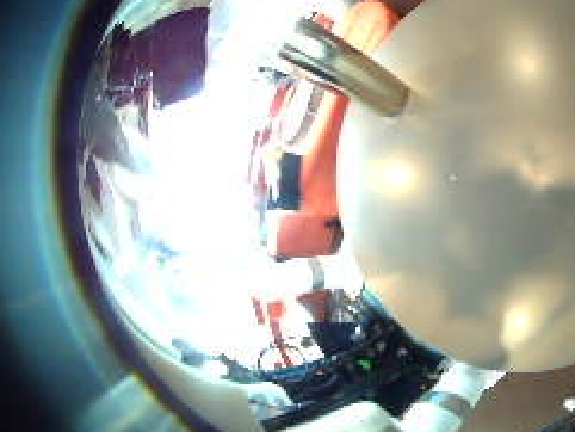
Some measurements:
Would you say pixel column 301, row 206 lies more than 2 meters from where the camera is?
No

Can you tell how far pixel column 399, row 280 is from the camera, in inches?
12.7

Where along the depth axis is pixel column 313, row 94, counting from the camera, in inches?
70.0

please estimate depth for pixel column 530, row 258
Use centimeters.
8.8

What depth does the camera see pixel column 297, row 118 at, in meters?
2.100

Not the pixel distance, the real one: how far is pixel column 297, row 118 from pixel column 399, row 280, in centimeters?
220.7

